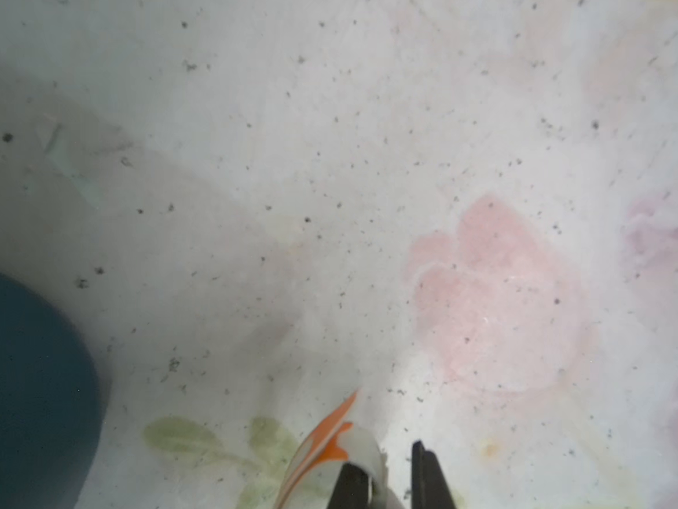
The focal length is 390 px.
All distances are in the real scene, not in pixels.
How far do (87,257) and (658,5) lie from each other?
7.31 inches

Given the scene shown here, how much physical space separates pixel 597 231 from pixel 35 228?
0.172 m

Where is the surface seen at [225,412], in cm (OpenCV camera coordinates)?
(-3.6, 4.8, 13.2)

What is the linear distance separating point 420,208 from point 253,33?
2.63 inches

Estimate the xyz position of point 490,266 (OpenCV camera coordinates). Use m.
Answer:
(0.050, 0.004, 0.121)

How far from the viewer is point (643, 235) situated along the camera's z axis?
0.117m

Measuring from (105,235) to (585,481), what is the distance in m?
0.179

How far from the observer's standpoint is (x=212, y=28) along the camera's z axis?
11.5 centimetres

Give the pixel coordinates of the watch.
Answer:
[321, 453]

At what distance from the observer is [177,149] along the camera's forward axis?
120mm

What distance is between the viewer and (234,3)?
0.372 ft

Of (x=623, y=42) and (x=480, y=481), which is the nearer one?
(x=623, y=42)

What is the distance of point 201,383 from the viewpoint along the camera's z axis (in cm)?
13.1

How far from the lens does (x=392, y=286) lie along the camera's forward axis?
4.86 inches

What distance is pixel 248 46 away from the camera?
11.5cm

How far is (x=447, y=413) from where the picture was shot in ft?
0.424
